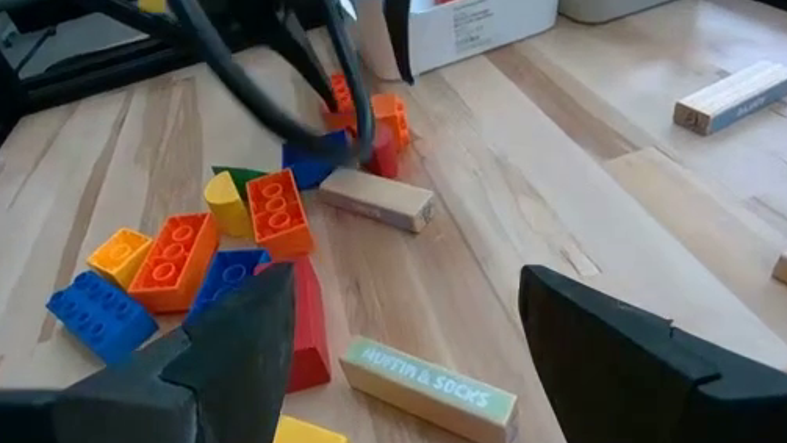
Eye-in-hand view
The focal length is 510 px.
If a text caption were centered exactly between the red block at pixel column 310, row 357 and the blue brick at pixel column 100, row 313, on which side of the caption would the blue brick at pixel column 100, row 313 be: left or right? Left.
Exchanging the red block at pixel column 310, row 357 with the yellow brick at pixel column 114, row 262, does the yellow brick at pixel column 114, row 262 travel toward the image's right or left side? Right.
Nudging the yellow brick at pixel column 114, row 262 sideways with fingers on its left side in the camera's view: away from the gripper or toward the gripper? Toward the gripper.
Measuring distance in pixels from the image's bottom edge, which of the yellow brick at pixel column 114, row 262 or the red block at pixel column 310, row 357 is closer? The red block.
